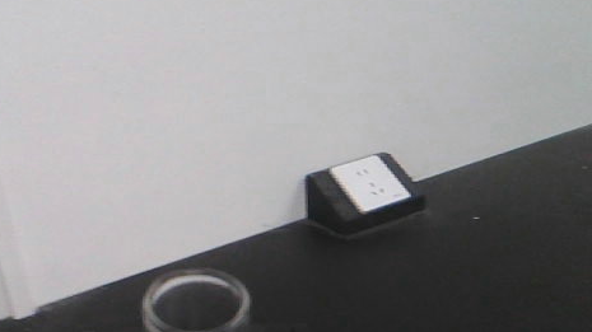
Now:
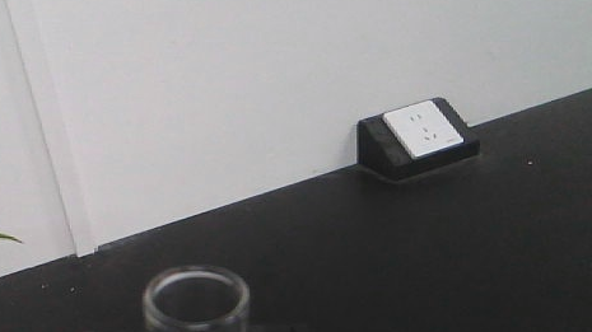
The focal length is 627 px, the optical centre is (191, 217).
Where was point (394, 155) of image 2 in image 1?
[342, 210]
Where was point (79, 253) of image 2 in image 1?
[16, 315]
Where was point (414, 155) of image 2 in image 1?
[362, 210]
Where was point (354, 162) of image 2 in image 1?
[303, 216]
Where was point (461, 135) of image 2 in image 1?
[408, 190]
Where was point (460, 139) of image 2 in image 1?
[406, 194]
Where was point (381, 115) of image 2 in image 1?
[328, 169]
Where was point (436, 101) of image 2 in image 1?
[381, 156]
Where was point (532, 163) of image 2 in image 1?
[478, 218]
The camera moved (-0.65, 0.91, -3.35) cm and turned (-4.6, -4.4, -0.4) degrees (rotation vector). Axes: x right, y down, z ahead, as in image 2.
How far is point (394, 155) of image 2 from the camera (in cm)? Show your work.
In image 1: (342, 210)
Lens distortion: small
Without the rotation = (342, 210) rotated by (4.6, 4.4, 0.4) degrees = (395, 160)
Parallax in y = 160 - 155 = 5 px, too small to triangulate
Estimated depth ≈ 88.8 cm
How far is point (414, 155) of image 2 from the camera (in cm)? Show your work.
In image 1: (362, 210)
Lens distortion: small
Without the rotation = (362, 210) rotated by (4.6, 4.4, 0.4) degrees = (416, 160)
Parallax in y = 160 - 155 = 5 px, too small to triangulate
Estimated depth ≈ 88.6 cm
